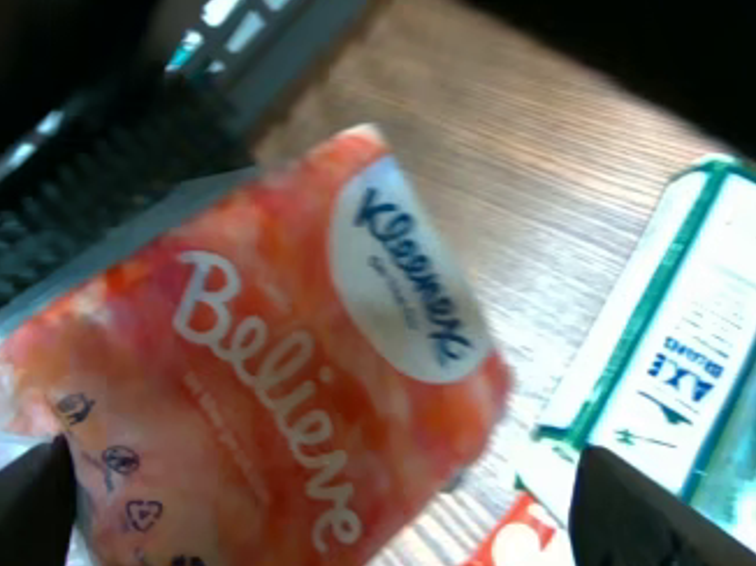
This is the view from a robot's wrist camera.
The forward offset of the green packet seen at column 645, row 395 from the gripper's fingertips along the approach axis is 3.0 inches.
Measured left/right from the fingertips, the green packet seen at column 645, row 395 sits 3.1 inches right.
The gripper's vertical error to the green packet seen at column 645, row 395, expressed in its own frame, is 2.0 inches down.
